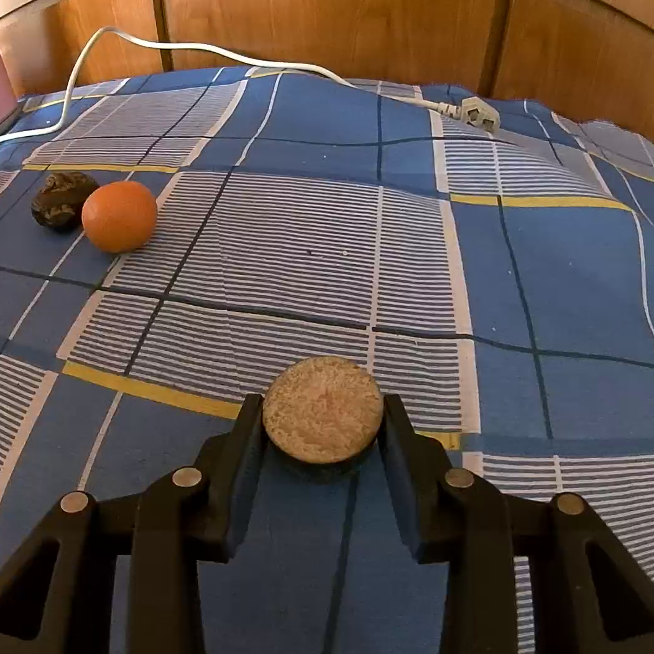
Rejecting the object shown lower in the frame, which of the dark fruit at 60,208 or the tan round flat-topped fruit at 322,416 would be chosen?
Answer:
the dark fruit
If someone said the dark fruit at 60,208 is to the right of the tan round flat-topped fruit at 322,416 in this photo, would they be wrong?
Answer:
yes
Which side edge, right or left, would the dark fruit at 60,208 leave the frame through if it took the longest horizontal path out?
Answer:
right
If the gripper ignored the item closer to the image's bottom edge, which of the dark fruit at 60,208 or the tan round flat-topped fruit at 322,416 would it pick?
Answer:
the dark fruit
